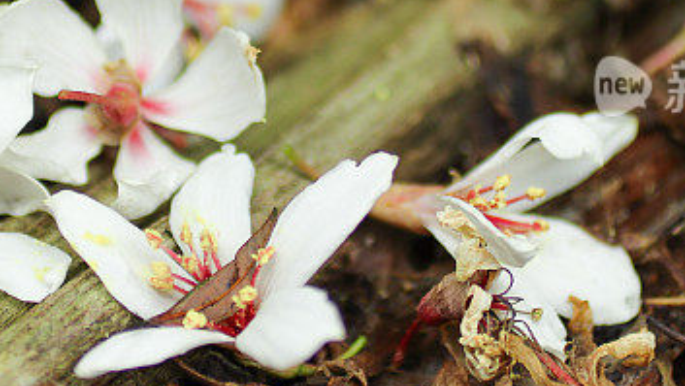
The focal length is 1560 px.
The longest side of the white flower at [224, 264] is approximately 3.9 cm.
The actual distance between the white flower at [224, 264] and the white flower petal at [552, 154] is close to 4.9 cm.
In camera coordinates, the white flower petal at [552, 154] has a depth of 21.9 cm.
